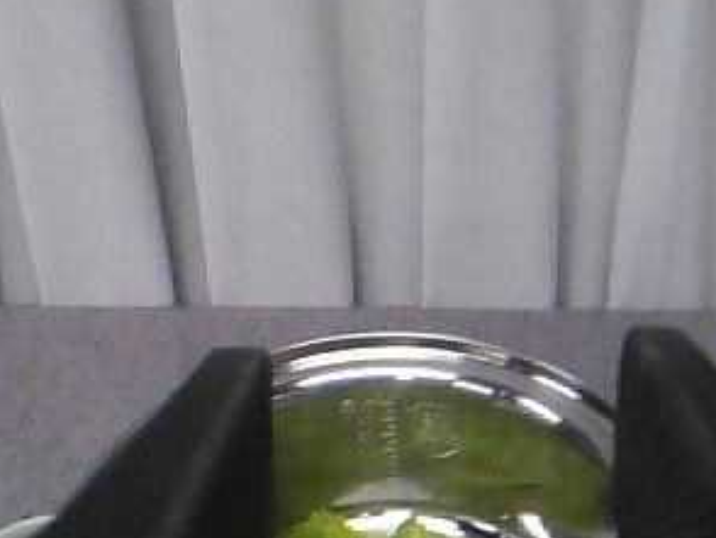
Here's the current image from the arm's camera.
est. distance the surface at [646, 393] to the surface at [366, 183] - 68.4 centimetres
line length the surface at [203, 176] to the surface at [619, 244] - 27.0 centimetres
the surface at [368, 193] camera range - 79.0 centimetres
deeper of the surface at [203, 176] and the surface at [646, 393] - The surface at [203, 176]
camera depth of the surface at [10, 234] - 82.7 centimetres
